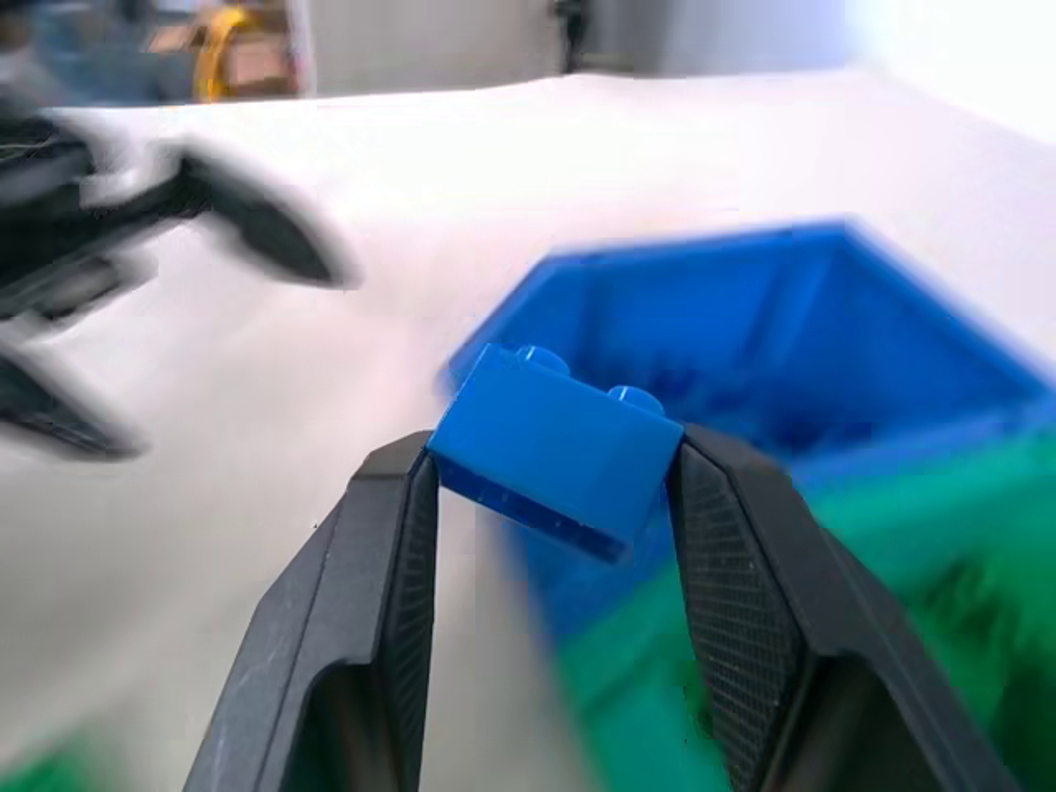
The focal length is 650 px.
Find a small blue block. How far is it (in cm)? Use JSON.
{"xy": [553, 447], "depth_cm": 9.4}
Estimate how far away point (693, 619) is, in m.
0.083
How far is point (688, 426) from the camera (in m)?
0.096
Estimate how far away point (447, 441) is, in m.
0.094
